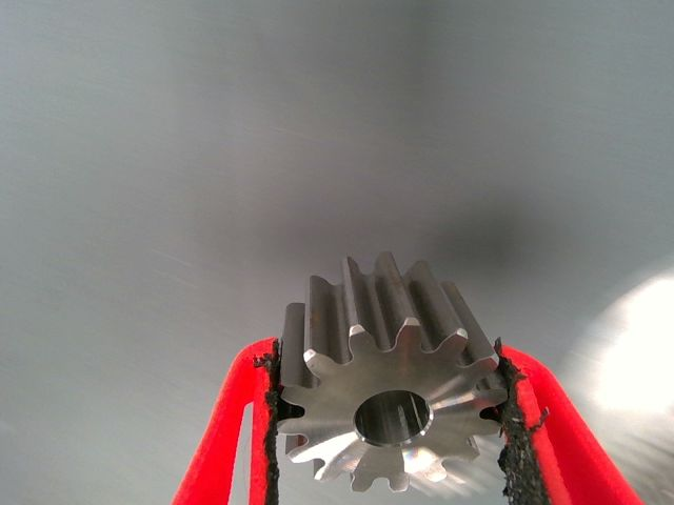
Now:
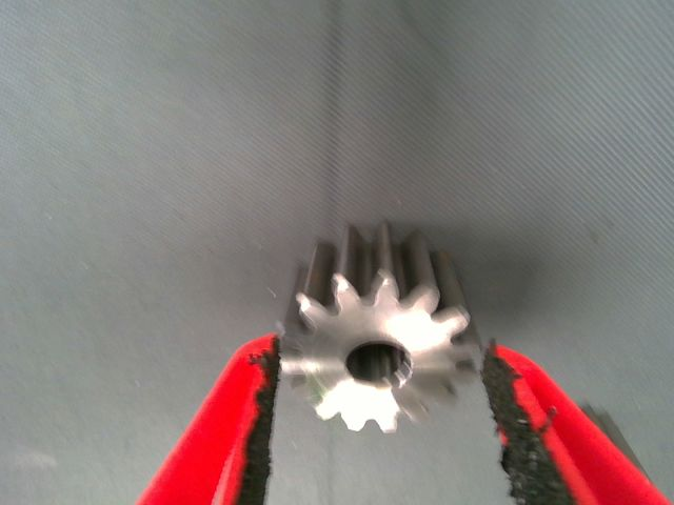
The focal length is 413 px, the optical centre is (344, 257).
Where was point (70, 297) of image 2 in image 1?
[10, 287]
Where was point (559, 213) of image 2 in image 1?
[393, 225]
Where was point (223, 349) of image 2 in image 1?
[140, 333]
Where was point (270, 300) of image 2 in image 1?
[173, 292]
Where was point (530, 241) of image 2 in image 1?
[374, 247]
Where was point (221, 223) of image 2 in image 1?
[128, 229]
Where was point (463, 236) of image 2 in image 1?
[320, 242]
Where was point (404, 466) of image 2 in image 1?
hidden
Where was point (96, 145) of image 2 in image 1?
[24, 167]
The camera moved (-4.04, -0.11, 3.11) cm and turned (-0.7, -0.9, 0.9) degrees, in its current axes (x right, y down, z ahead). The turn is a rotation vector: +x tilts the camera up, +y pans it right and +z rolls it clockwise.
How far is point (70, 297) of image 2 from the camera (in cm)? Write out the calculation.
Match in image 1: (10, 287)
Lens distortion: small
With the camera's turn undone = (10, 287) rotated by (0.7, 0.9, -0.9) degrees = (21, 287)
Shift in x = 21 - 70 = -49 px
Pixels from centre = 21 - 344 = -323 px
Depth = (focal length * move right - pixels from centre * move ahead) / shift = (413 * (-4.04) - (-323) * 3.11) / (-49) = (-1668.52 - (-1004.53)) / (-49) = -663.99 / (-49) = 13.6 cm
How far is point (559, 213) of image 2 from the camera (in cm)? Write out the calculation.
Match in image 1: (393, 225)
Lens distortion: small
With the camera's turn undone = (393, 225) rotated by (0.7, 0.9, -0.9) degrees = (399, 219)
Shift in x = 399 - 559 = -160 px
Pixels from centre = 399 - 344 = 55 px
Depth = (focal length * move right - pixels from centre * move ahead) / shift = (413 * (-4.04) - 55 * 3.11) / (-160) = (-1668.52 - 171.05) / (-160) = -1839.57 / (-160) = 11.5 cm
